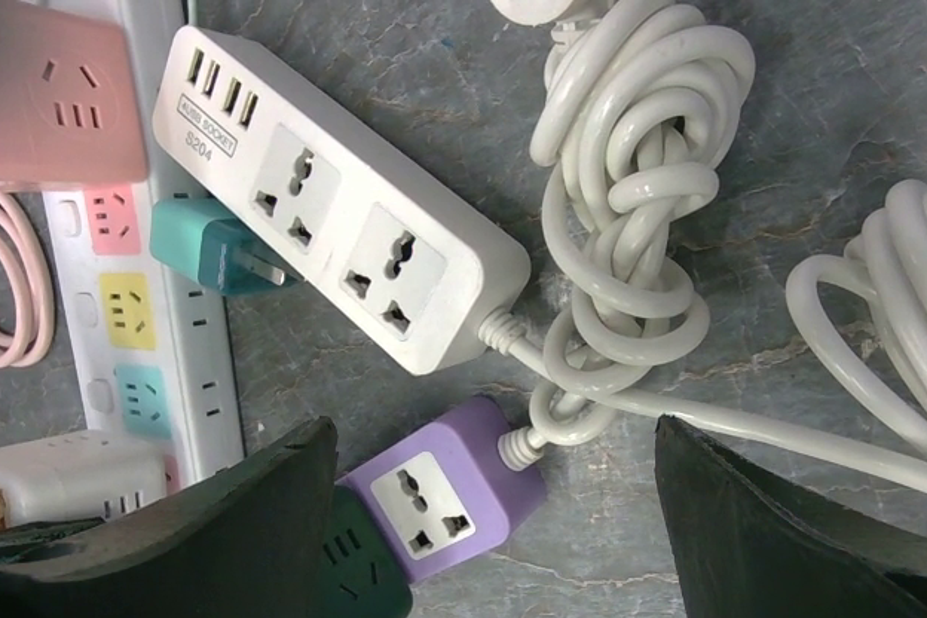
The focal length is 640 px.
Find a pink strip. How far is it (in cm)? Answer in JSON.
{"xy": [37, 89], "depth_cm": 22.0}
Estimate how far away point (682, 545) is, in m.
0.127
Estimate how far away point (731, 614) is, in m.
0.100
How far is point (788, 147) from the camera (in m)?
0.183
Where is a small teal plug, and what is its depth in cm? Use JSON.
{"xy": [208, 253], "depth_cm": 23.8}
